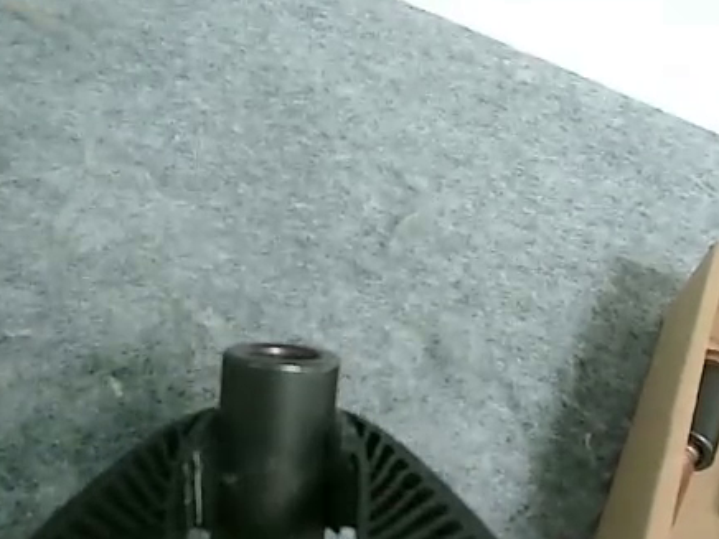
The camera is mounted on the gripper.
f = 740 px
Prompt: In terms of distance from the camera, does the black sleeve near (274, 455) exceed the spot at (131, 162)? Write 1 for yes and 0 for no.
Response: 0

